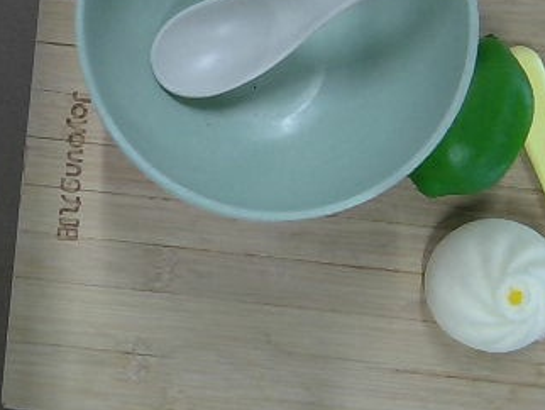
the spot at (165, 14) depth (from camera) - 30.4 centimeters.
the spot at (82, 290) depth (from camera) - 36.4 centimeters.
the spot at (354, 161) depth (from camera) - 28.9 centimeters.
